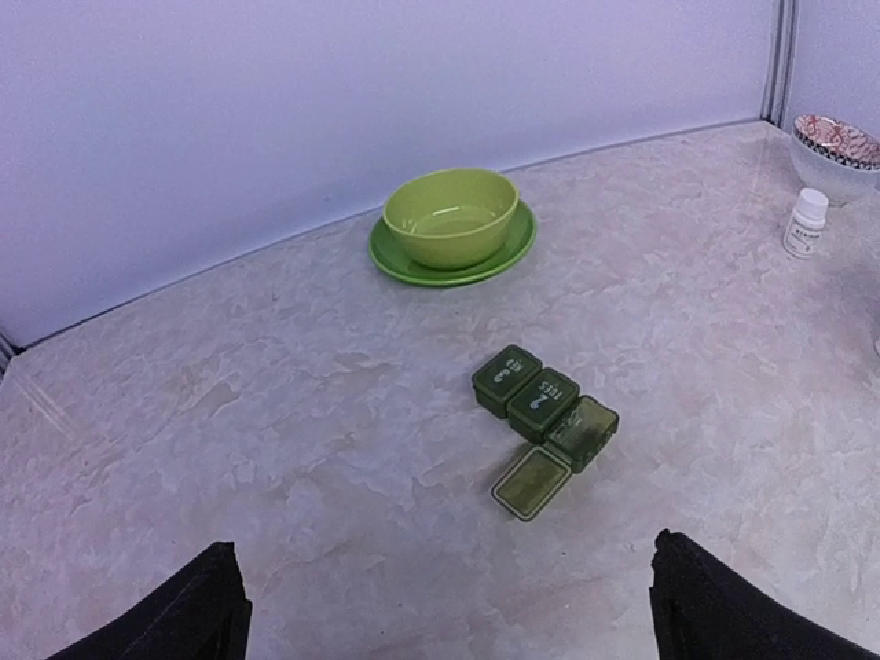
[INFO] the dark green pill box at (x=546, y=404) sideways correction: Right: 0.060 meters.
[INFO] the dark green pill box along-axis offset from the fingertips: 0.165 meters.
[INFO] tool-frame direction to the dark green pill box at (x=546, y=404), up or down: Down.
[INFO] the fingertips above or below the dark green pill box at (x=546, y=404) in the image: Below.
